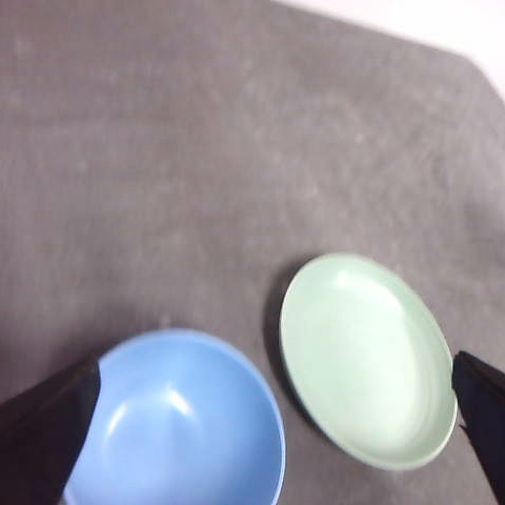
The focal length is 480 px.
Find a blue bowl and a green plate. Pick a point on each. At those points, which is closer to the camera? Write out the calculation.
Blue bowl: at (187, 431), depth ~ 33.7 cm
Green plate: at (369, 362), depth ~ 45.5 cm
Depths: 33.7 < 45.5
Closer to the camera: blue bowl
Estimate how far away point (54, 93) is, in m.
0.432
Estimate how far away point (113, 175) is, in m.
0.419
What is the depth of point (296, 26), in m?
0.736
